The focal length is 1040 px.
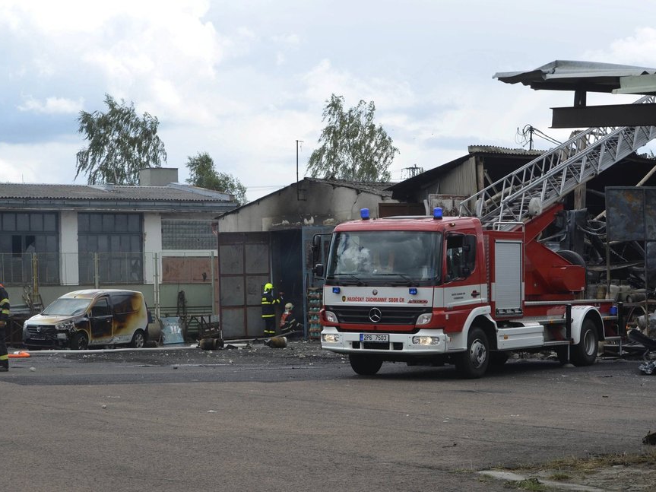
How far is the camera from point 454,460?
9034 millimetres

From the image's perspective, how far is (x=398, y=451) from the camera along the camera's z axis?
31.2ft

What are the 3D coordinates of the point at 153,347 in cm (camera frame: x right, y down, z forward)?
(-508, 295, 3044)

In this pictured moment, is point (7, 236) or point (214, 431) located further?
point (7, 236)

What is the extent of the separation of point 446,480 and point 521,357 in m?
15.1

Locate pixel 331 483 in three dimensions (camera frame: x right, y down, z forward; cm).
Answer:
(3, 181, 795)

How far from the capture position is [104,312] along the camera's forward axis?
2881 cm

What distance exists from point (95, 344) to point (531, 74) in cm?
2235

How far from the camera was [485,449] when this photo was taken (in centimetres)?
962

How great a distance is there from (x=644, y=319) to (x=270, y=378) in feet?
35.0

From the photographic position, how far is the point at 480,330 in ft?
58.0

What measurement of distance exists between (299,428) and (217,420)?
3.70 feet

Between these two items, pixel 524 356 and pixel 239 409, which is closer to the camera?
pixel 239 409

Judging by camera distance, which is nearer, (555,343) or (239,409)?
(239,409)

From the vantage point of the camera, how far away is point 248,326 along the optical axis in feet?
109

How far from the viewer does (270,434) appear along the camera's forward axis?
10.5m

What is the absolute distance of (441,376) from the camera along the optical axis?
18.3 m

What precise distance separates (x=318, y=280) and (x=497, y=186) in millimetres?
6036

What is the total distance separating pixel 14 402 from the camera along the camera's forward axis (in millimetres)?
13346

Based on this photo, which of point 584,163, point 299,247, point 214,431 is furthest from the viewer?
point 299,247

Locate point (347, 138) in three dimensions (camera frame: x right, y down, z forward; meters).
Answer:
(1.25, -6.85, 66.05)

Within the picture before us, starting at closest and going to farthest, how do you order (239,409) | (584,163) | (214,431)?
1. (214,431)
2. (239,409)
3. (584,163)

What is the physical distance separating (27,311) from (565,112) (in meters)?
27.1
